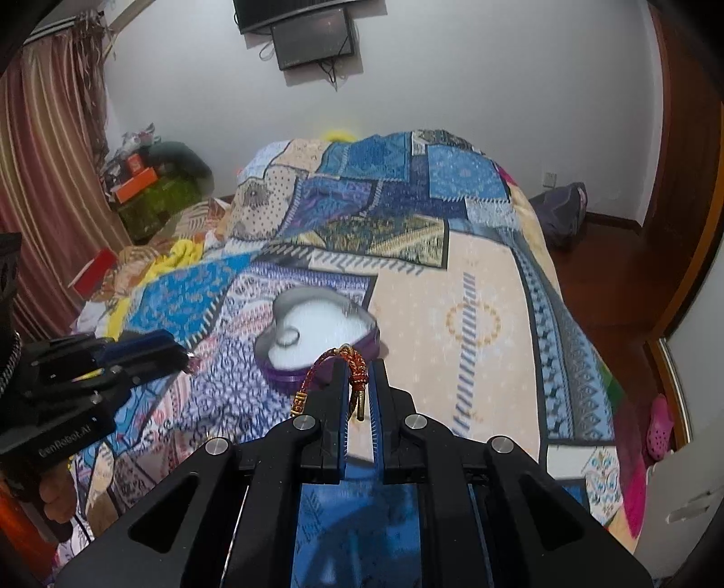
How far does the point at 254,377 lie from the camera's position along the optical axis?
0.736ft

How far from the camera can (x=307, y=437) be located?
6.9 centimetres

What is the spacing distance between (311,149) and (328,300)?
0.688 meters

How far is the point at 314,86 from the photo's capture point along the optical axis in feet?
3.706

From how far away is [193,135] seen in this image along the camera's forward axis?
4.497ft

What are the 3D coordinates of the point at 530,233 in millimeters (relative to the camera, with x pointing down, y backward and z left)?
(-141, -503, -383)

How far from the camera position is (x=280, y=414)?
7.52 inches

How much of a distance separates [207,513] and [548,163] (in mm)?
1770

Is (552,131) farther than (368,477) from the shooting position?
Yes

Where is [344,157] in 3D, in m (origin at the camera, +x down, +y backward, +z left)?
(-0.402, -0.722, 0.024)

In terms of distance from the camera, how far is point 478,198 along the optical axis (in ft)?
1.818

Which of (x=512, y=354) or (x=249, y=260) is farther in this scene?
(x=249, y=260)

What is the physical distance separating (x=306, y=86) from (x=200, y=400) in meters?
1.515

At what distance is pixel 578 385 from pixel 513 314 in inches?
3.80

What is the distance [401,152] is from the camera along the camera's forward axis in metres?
0.684

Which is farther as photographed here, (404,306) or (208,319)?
(208,319)

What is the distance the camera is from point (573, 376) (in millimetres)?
180
